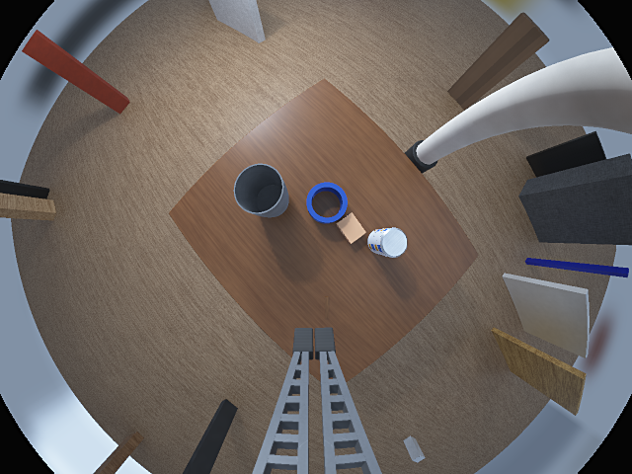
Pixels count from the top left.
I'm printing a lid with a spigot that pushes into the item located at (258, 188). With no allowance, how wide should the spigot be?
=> Approx. 9.8 centimeters.
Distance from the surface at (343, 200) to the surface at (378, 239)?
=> Approx. 13.0 centimeters.
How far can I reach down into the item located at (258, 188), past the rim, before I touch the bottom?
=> Approx. 15.3 centimeters.
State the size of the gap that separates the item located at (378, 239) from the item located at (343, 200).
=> Approx. 9.1 centimeters.
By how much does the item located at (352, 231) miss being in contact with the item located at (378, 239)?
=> Approx. 1.5 centimeters.
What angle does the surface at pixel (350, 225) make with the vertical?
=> Approx. 90°.
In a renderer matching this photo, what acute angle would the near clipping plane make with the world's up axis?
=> Approx. 89°.
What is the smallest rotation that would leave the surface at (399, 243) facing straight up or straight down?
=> Approx. 0°.
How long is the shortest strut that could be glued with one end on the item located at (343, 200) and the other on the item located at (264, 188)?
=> Approx. 4.4 centimeters.
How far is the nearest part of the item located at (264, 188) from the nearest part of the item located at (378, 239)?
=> Approx. 22.3 centimeters.
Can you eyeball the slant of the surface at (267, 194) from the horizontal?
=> Approx. 1°.
